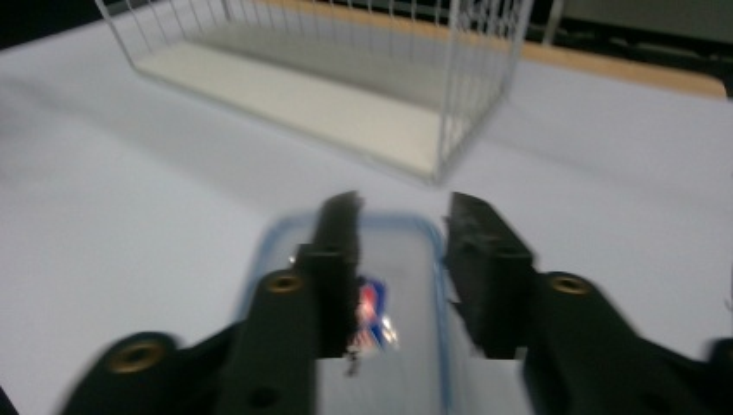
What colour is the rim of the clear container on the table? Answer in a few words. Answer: Light blue.
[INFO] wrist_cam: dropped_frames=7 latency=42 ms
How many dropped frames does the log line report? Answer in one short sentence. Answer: The log line reports 7 dropped frames.
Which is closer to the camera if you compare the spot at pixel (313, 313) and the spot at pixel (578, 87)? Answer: The spot at pixel (313, 313)
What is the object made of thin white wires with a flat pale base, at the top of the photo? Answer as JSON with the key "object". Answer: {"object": "wire rack"}
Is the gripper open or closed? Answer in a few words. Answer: It is open.
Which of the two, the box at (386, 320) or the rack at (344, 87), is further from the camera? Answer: The rack
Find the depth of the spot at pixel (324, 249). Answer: 3.1 inches
